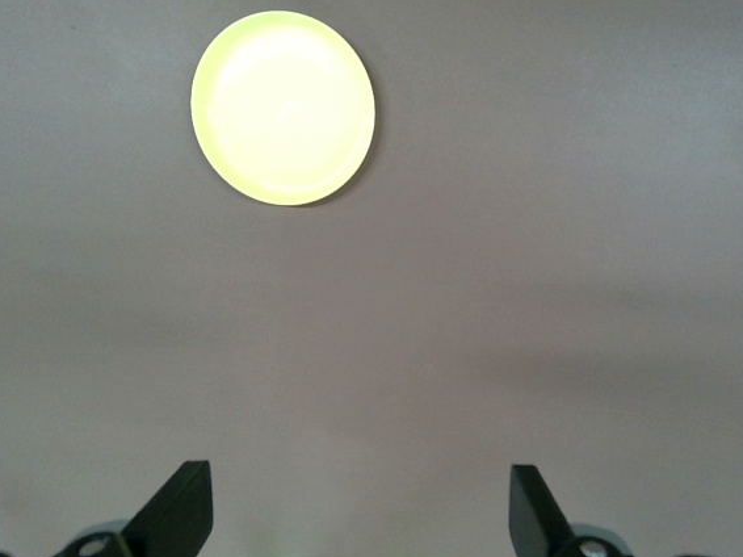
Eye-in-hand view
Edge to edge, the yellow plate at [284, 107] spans 18.8 cm.
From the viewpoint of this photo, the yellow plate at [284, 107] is 52.0 cm away.
